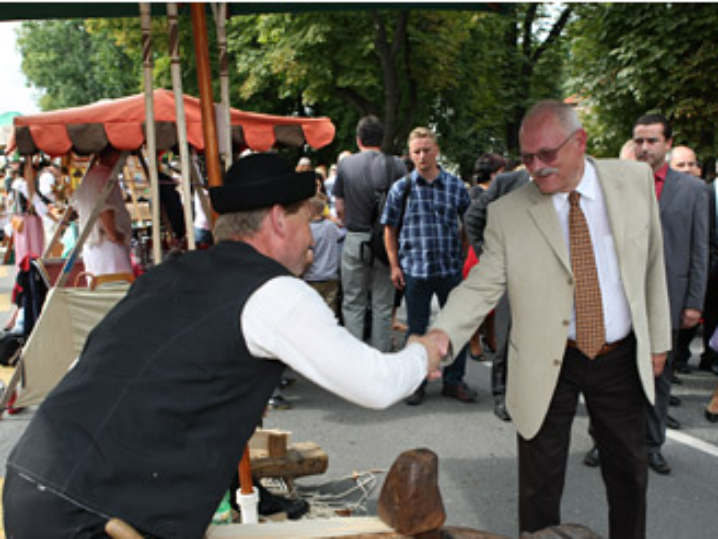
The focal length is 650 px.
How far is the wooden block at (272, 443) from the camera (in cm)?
377.0
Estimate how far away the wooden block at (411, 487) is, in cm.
165.6
